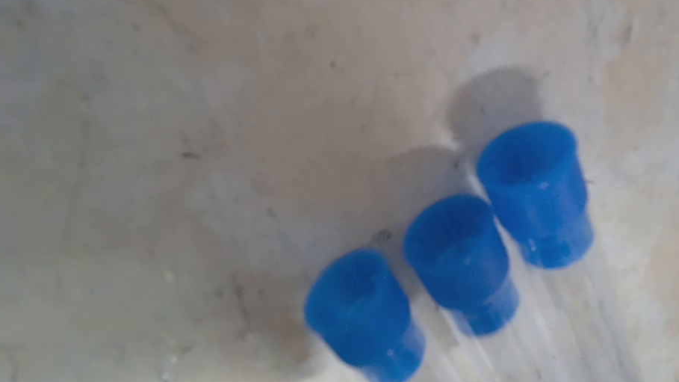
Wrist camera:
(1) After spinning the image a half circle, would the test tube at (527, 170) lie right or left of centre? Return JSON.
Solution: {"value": "left"}
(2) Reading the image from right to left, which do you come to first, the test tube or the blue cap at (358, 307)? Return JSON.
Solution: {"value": "the test tube"}
